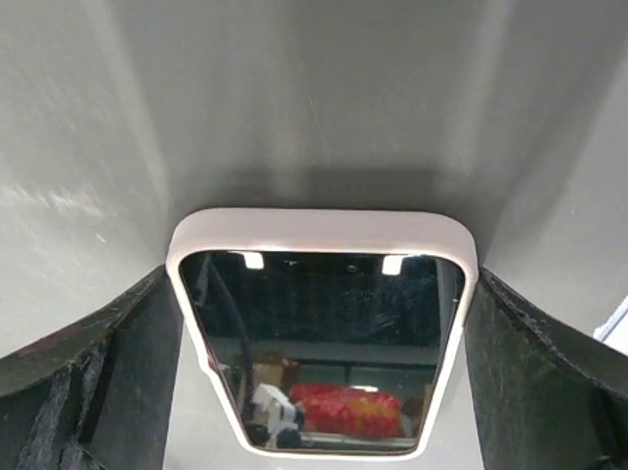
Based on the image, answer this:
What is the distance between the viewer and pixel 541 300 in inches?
6.31

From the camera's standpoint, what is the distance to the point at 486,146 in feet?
0.371

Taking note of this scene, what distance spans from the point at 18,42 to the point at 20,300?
3.84 inches

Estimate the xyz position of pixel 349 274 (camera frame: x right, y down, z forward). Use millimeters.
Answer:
(8, 9, 131)

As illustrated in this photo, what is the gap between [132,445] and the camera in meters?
0.104

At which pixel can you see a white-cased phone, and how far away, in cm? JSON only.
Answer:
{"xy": [319, 345], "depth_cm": 15.8}

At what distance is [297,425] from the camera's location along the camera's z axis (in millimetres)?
202

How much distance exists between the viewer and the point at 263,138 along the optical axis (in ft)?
0.373

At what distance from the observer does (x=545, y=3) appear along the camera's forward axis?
0.087 meters

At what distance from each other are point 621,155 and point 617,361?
0.165 ft

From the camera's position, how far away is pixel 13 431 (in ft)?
0.216

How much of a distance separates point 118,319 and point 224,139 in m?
0.041

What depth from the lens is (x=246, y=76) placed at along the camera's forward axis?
0.333 feet

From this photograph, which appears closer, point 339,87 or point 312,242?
point 339,87

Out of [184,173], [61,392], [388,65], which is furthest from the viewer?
[184,173]

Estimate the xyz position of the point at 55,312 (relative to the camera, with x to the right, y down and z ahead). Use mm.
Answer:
(-80, 24, 176)

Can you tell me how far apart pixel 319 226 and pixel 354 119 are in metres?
0.028

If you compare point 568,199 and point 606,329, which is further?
point 606,329
